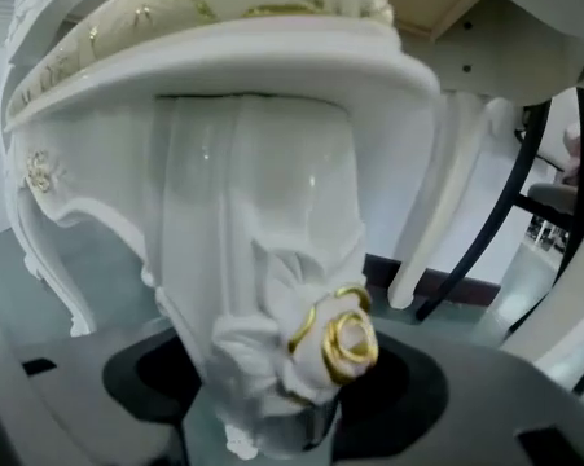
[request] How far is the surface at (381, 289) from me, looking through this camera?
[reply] 0.618 m.
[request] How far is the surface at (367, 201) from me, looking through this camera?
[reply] 0.524 m.
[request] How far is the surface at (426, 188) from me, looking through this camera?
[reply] 0.445 m.
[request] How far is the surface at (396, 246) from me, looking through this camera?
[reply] 0.563 m.
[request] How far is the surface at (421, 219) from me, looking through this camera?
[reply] 0.464 m.
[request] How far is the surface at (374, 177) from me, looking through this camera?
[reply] 0.490 m.
